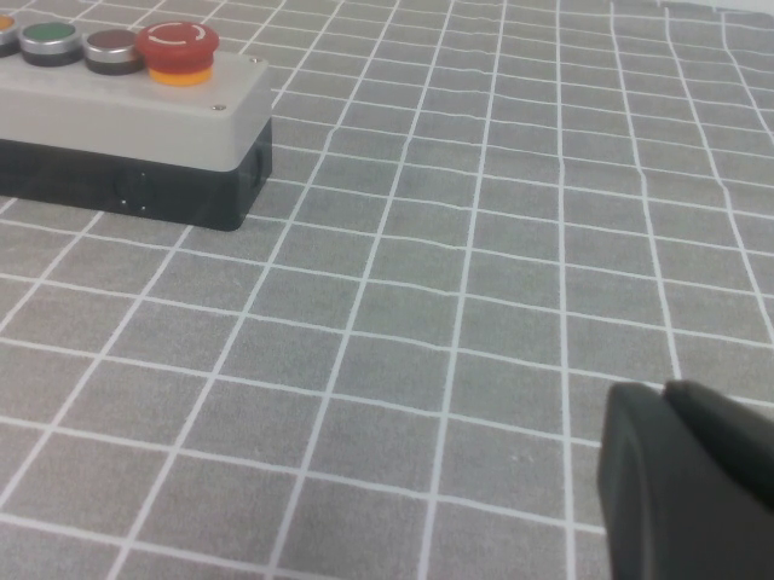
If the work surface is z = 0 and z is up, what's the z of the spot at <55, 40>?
Its height is 0.079 m.

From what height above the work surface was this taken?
The camera is at 0.222 m.

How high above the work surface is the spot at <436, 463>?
It's 0.000 m up.

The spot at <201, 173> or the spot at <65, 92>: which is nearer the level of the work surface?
The spot at <201, 173> is lower.

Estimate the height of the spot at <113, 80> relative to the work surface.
Its height is 0.068 m.

